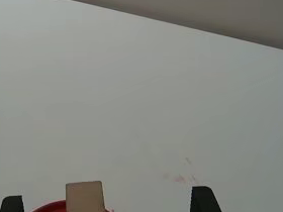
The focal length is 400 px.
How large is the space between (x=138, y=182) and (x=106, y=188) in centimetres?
2.0

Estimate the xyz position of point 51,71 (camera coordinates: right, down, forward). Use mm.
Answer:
(-74, -28, 318)

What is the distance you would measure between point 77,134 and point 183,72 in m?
0.11

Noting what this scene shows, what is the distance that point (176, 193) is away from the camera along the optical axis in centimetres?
24.9

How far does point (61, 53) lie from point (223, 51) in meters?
0.14

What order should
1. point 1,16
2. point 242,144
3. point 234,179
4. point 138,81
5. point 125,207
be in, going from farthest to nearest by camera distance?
point 1,16 → point 138,81 → point 242,144 → point 234,179 → point 125,207

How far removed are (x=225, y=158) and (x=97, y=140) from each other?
3.43 inches

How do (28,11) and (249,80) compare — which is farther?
(28,11)

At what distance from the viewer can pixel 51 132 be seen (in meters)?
0.27

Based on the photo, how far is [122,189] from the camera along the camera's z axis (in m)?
0.25

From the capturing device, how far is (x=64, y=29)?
0.36 metres

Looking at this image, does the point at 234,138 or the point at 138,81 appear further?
the point at 138,81

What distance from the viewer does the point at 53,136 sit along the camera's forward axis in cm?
26.9

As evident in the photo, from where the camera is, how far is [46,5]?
0.39 metres

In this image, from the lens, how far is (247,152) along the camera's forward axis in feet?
0.92

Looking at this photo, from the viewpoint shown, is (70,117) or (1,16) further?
(1,16)

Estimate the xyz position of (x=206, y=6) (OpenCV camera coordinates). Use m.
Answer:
(0.060, -0.094, 0.380)

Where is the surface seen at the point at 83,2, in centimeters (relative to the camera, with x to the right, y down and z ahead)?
(-6.1, -10.8, 41.1)

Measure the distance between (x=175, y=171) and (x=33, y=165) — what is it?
0.09 m

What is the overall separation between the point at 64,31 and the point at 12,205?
227 millimetres

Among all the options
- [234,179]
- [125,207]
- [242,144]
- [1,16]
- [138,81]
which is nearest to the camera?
[125,207]

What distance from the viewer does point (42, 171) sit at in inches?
9.77

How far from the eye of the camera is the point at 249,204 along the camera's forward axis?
0.820 feet
